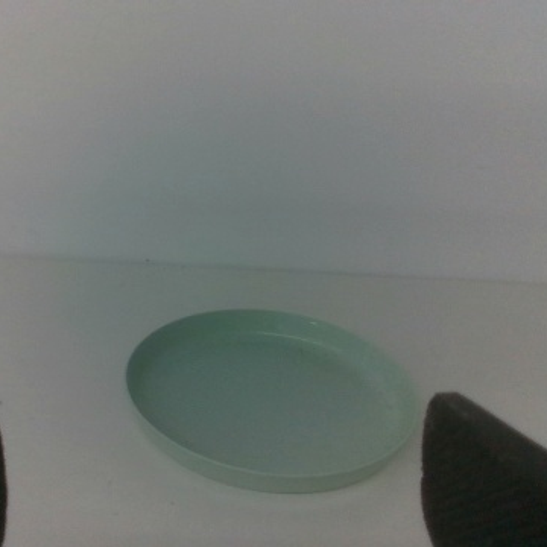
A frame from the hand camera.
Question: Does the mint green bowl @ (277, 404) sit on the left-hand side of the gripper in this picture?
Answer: No

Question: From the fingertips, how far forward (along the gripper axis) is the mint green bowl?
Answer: 30 centimeters

